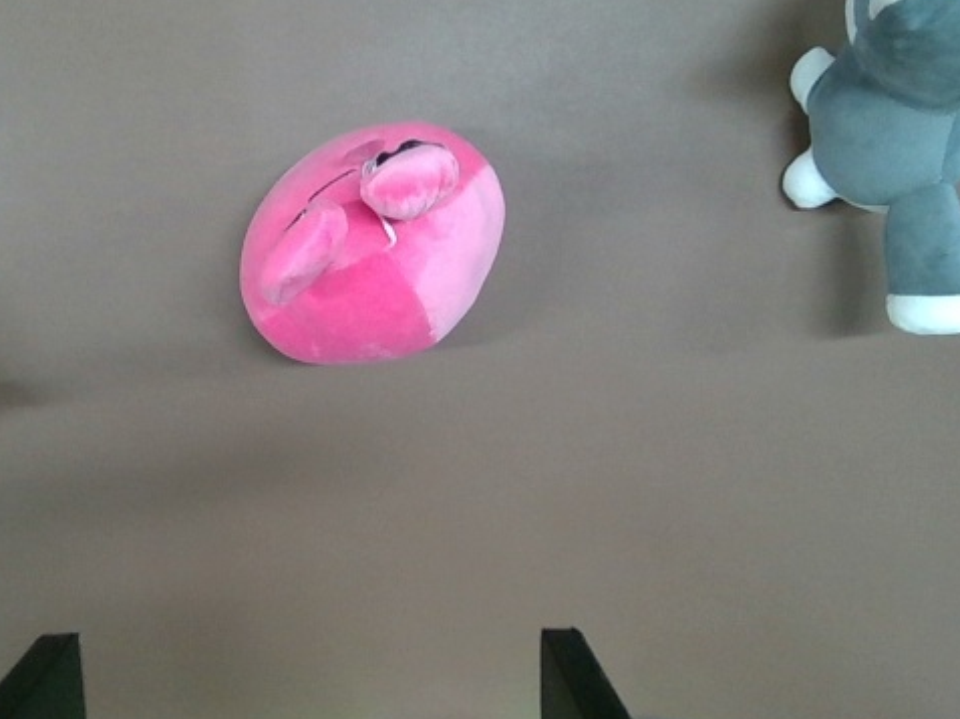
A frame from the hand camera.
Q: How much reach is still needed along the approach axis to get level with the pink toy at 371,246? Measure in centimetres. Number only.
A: 29.0
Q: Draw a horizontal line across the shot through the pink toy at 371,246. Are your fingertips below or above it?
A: below
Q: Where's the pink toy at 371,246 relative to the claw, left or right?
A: right
